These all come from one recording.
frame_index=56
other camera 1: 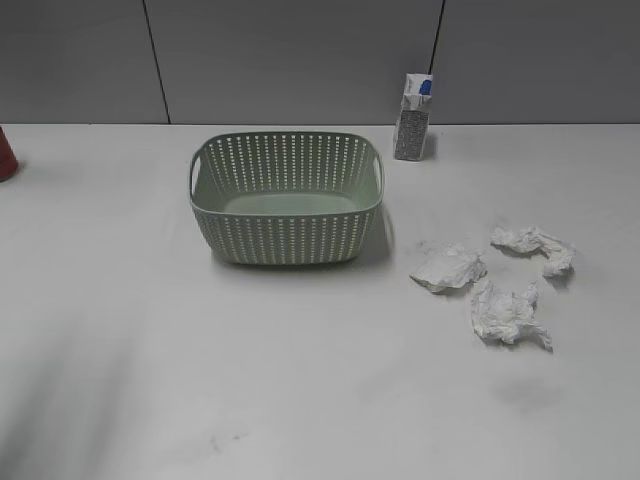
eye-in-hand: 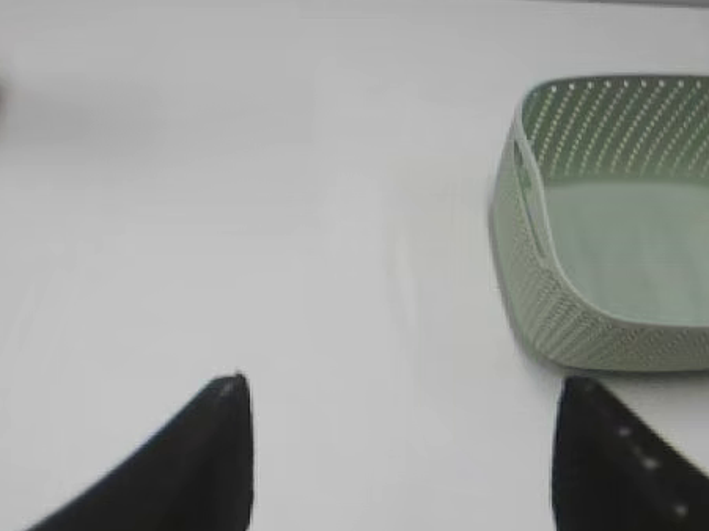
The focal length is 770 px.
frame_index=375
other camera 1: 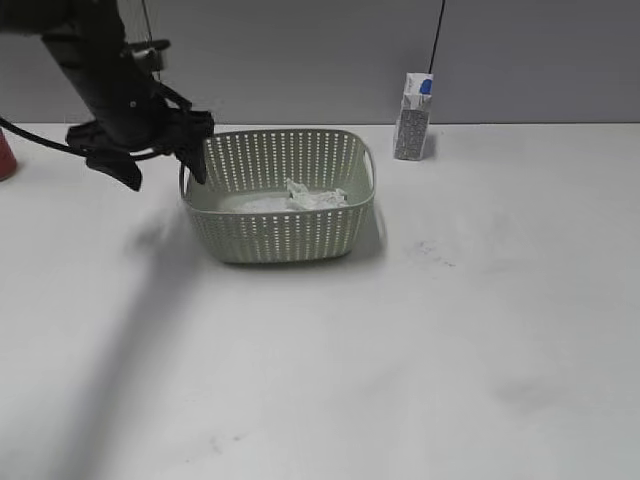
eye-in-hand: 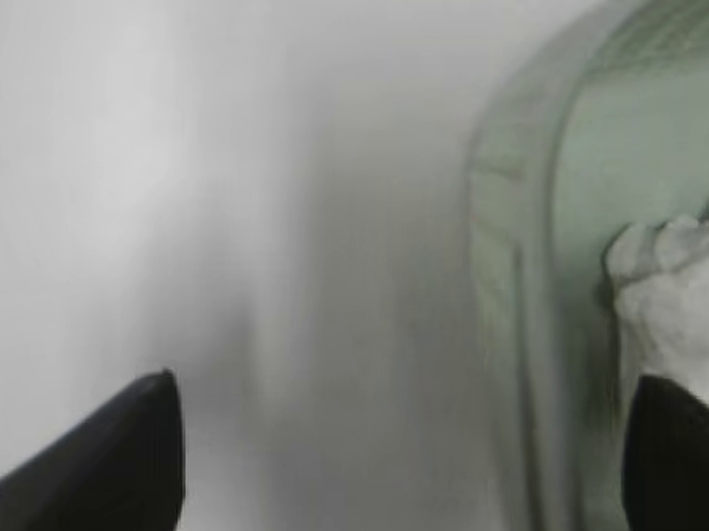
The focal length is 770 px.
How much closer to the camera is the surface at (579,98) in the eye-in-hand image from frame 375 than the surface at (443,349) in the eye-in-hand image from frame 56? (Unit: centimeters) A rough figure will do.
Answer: 21 centimetres.
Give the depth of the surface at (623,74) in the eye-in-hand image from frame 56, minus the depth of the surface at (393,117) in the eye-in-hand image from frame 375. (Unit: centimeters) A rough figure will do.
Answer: 23 centimetres.
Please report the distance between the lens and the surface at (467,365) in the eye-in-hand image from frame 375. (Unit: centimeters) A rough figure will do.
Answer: 20 centimetres.
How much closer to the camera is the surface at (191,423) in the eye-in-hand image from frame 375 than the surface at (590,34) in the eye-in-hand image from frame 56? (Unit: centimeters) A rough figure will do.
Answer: 34 centimetres.
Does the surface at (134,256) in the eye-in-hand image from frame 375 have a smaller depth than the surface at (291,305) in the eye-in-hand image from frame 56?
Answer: Yes.
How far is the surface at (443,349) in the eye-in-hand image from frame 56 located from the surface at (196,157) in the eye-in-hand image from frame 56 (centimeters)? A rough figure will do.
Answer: 17 centimetres.
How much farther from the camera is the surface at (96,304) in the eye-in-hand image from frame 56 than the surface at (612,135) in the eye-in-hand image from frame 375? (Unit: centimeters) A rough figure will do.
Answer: 19 centimetres.
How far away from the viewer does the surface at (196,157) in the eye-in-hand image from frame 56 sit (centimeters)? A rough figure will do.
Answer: 44 centimetres.
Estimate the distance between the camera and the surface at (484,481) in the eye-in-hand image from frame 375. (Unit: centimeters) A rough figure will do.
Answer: 21 centimetres.
